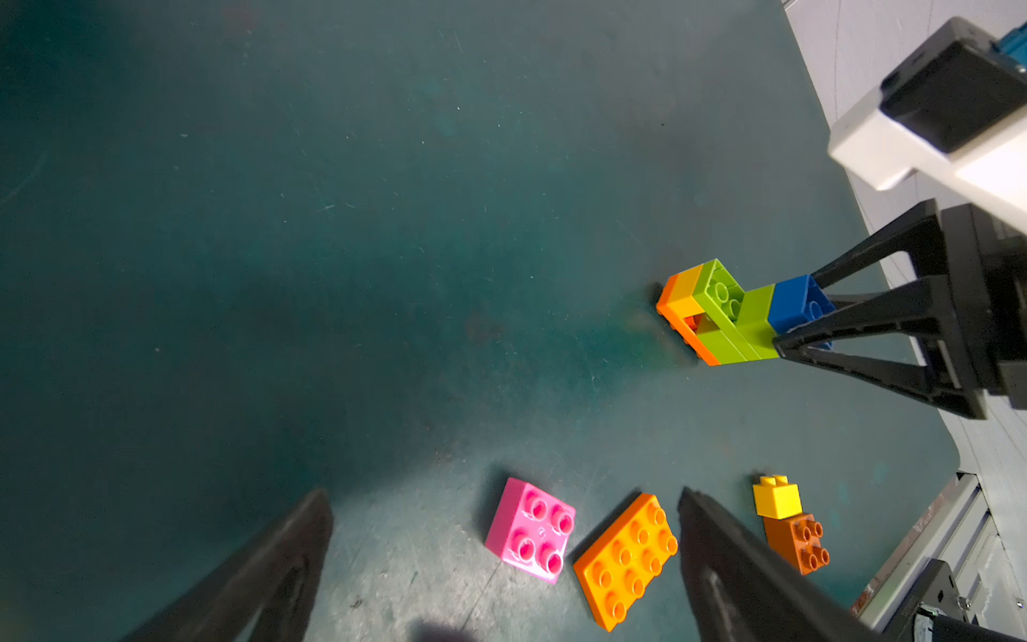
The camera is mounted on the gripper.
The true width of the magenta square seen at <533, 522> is 3.6 cm.
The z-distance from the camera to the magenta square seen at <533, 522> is 16.4 cm.
